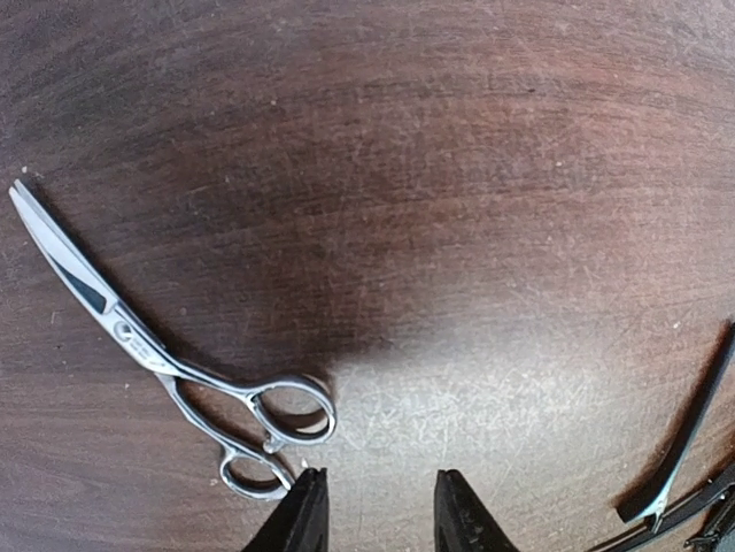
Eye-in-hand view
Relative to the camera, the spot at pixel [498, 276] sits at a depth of 11.9 centimeters.
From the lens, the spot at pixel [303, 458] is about 12.9 centimeters away.
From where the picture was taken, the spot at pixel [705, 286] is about 12.8 centimeters away.
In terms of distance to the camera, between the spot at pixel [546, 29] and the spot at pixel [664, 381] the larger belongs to the spot at pixel [664, 381].
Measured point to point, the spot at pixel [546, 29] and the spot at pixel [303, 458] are 17.2 centimeters apart.
